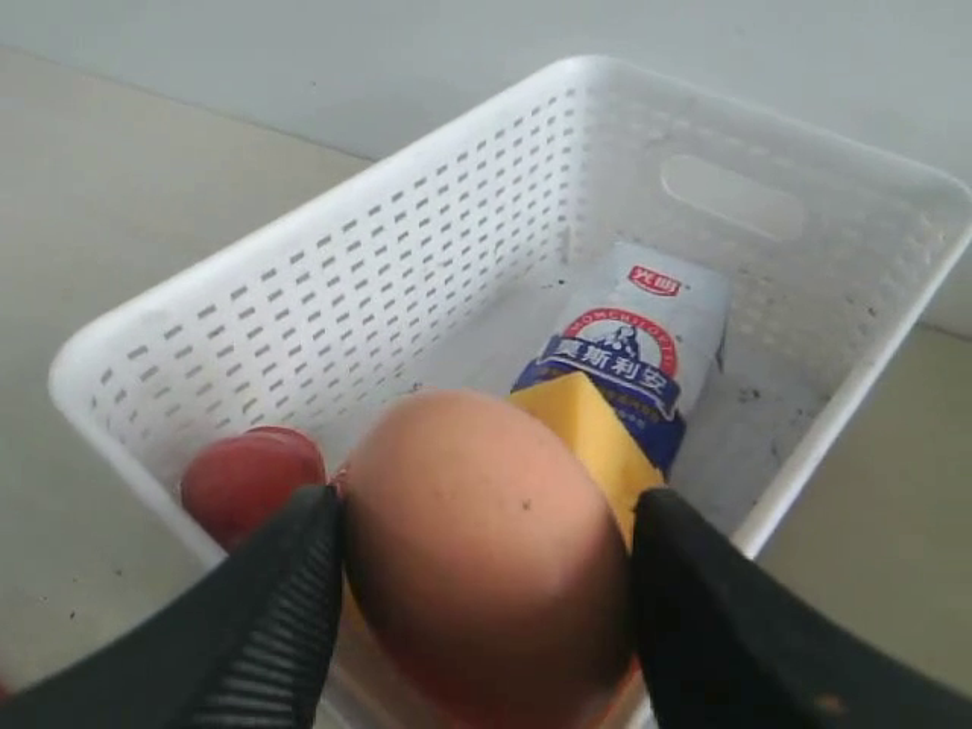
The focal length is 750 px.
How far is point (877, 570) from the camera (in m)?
0.229
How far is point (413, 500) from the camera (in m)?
0.102
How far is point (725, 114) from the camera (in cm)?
25.0
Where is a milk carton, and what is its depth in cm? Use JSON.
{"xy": [647, 343], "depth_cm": 22.6}
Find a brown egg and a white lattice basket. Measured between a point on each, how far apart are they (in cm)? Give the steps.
Brown egg: at (485, 532), depth: about 9.9 cm
White lattice basket: at (456, 213), depth: about 25.8 cm
Offset across the image: about 6.8 cm
Depth offset = 25.8 - 9.9 = 15.9 cm
Distance = sqrt(offset across the image^2 + depth offset^2) = sqrt(6.8^2 + 15.9^2) = 17.3 cm
